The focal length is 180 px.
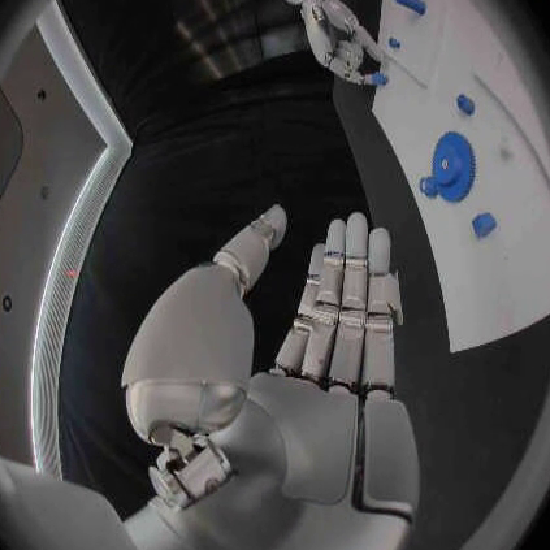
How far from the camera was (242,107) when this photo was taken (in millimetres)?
1073

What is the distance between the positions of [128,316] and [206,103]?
1356 millimetres

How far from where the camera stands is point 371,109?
11.61 inches

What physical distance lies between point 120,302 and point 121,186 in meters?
0.829

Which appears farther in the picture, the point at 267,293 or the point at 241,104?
the point at 241,104

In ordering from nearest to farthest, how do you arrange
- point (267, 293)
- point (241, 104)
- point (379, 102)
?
point (379, 102) → point (267, 293) → point (241, 104)

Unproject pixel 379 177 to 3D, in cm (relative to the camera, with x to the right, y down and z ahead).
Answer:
(23.0, -16.9, 32.8)

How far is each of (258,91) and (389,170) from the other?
4.136ft

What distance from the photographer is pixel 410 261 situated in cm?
24.4

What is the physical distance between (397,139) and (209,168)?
3.025 feet

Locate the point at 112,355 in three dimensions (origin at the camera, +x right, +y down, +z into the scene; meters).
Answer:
(-0.760, 0.310, 0.578)

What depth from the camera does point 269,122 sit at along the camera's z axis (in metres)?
0.963

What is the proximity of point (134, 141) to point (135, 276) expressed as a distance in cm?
112.9

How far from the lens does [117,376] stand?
0.543 meters

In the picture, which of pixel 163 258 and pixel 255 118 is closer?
pixel 163 258

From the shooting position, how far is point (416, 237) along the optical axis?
0.727 feet

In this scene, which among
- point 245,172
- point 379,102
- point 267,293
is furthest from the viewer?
point 245,172

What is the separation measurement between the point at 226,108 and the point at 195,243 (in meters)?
0.988

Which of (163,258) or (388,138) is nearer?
(388,138)

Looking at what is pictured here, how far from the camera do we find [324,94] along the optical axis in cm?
95.0

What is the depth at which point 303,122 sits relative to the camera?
0.926 meters

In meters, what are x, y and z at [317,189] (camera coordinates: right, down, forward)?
(0.197, -0.311, 0.755)

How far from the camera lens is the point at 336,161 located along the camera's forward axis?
2.609ft
